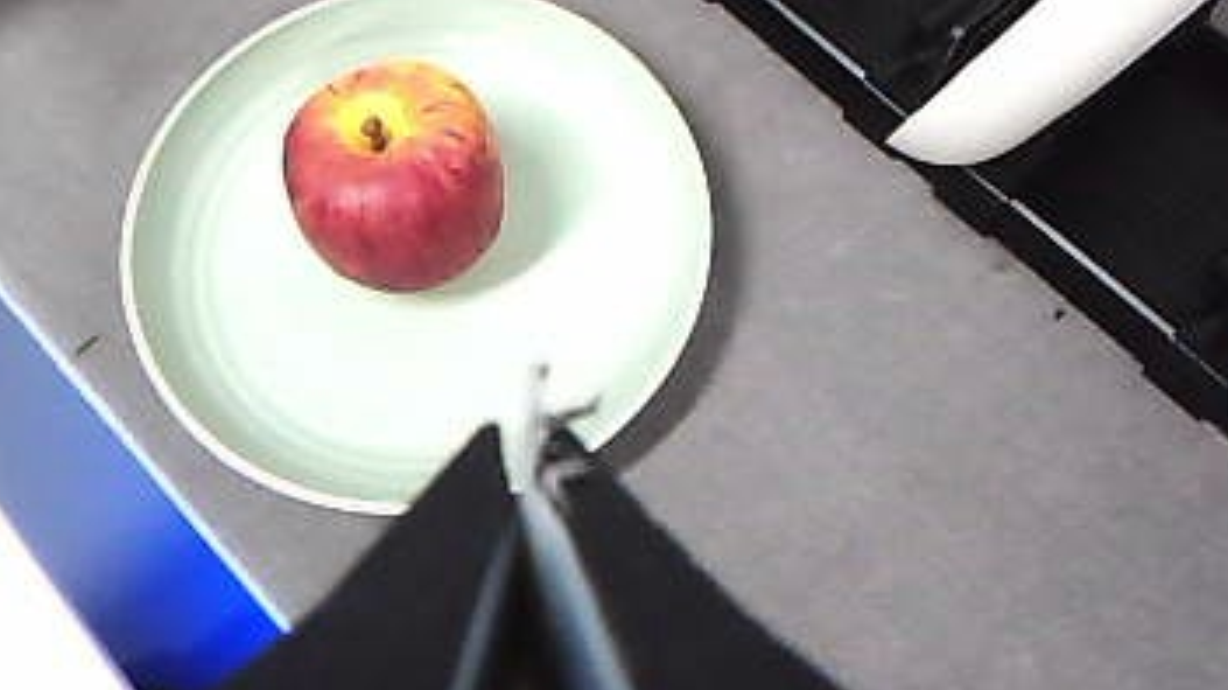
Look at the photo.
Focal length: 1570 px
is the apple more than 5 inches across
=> no
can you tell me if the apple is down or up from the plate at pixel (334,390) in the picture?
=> up
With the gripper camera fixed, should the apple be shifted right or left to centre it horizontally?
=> right
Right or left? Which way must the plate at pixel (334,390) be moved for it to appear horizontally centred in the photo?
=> right
